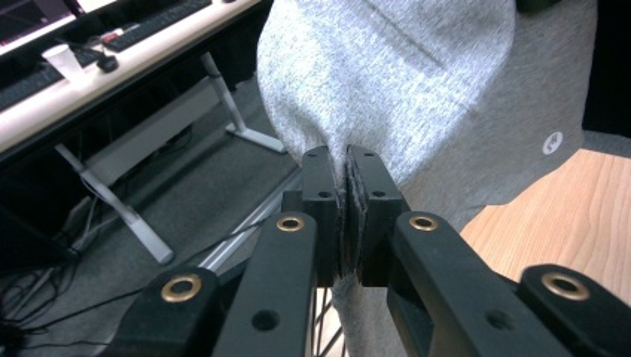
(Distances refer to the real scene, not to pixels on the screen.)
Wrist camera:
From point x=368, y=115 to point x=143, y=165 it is 208.9 centimetres.
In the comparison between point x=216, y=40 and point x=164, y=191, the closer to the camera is point x=216, y=40.
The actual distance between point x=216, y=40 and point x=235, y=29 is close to 11.8 centimetres.
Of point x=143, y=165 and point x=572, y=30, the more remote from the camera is point x=143, y=165.
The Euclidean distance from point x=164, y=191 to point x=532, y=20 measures 181.4 centimetres.
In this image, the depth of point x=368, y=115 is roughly 13.3 centimetres.
